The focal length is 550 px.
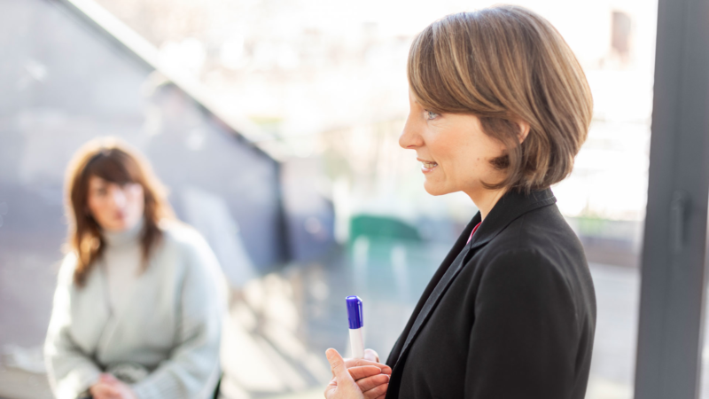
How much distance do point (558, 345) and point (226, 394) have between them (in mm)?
1936

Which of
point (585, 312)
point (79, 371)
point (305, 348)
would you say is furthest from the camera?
point (305, 348)

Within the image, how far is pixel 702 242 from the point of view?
132cm

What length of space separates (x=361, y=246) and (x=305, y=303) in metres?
0.36

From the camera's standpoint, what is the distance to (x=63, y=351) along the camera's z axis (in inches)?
71.5

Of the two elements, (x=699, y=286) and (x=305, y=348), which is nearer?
(x=699, y=286)

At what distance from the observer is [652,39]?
4.81 ft

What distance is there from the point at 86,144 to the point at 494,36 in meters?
2.01

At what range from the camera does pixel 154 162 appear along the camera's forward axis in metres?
2.29

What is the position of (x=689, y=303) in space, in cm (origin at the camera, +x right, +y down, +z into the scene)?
(83, 26, 136)

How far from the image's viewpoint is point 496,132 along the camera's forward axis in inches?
29.8

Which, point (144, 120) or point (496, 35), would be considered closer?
point (496, 35)

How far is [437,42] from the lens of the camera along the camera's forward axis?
0.76 meters

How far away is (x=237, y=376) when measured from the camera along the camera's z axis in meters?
2.29

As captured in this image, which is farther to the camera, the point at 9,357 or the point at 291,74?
the point at 9,357

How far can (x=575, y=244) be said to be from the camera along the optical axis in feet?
2.51

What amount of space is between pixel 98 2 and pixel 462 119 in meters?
1.92

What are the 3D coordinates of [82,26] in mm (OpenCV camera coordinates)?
(-1088, -694, 2207)

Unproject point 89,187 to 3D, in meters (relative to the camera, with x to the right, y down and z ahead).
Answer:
(-0.90, -0.04, 1.86)

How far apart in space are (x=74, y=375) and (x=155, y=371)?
0.26 meters

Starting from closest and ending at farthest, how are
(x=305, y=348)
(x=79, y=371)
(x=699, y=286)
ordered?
(x=699, y=286) < (x=79, y=371) < (x=305, y=348)

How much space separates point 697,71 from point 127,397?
1801 millimetres

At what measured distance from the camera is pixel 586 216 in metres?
1.65
